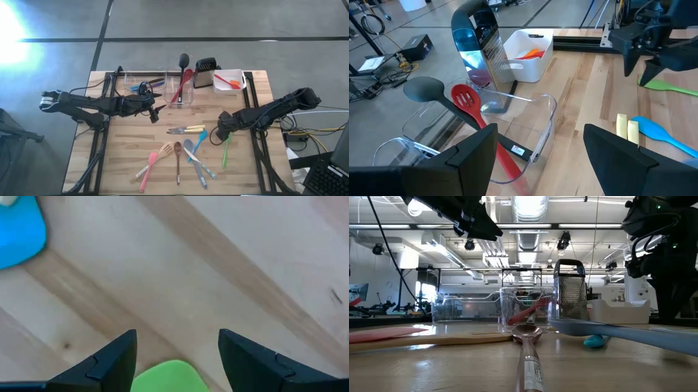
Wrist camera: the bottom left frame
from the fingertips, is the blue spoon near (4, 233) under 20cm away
Yes
